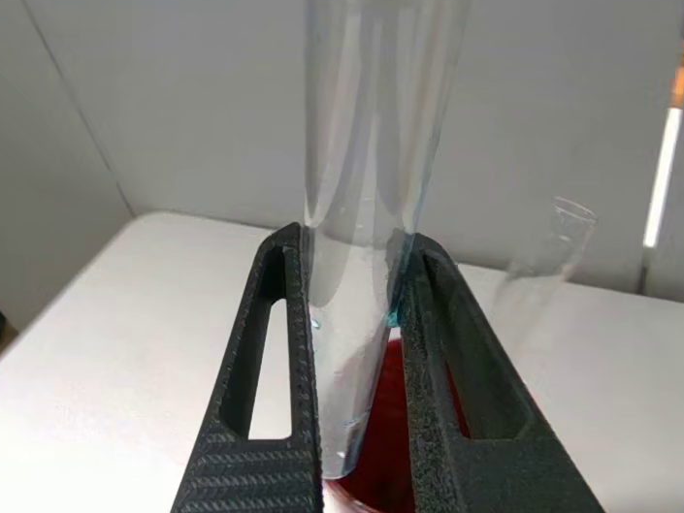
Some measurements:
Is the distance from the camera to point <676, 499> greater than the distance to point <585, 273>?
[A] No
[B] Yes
A
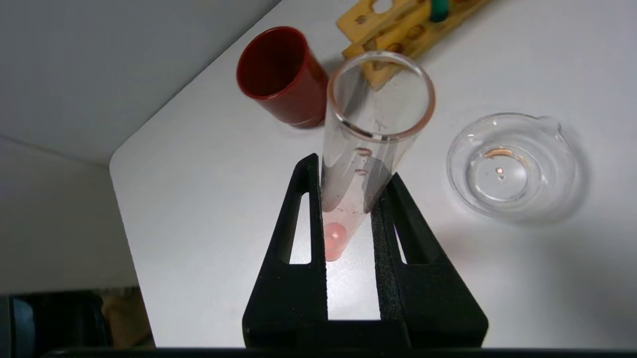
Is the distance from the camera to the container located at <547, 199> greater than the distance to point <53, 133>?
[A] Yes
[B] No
B
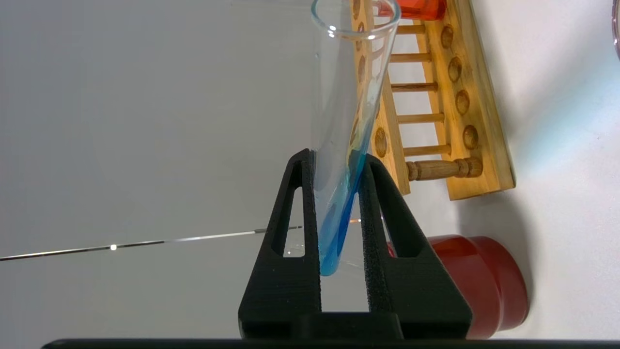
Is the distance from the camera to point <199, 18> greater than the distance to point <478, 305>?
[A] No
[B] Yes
B
